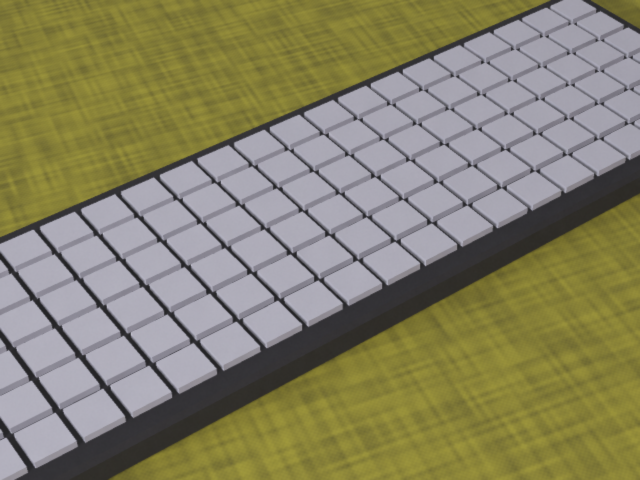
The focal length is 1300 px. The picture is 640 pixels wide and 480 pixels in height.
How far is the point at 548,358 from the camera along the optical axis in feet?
1.628

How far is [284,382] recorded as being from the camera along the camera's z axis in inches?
19.12

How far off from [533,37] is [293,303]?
217mm

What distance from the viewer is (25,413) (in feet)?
1.503

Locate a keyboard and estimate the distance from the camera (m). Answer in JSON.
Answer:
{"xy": [306, 237], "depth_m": 0.526}

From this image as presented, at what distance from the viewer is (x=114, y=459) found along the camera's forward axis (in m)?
0.451

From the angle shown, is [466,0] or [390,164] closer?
[390,164]

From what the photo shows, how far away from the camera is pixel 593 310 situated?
51.5cm

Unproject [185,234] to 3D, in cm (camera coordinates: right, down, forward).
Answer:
(-5.5, -0.2, 52.9)

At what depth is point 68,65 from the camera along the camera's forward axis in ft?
2.148

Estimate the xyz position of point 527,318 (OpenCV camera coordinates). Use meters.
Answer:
(0.082, 0.031, 0.513)

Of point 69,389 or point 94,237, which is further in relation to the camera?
point 94,237

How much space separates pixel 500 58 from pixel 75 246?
0.227 m

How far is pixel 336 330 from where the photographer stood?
49.0 centimetres

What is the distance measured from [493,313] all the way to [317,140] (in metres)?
0.118

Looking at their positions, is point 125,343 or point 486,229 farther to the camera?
point 486,229

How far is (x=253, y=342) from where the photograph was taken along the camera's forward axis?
18.98 inches

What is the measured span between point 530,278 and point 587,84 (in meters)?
0.121
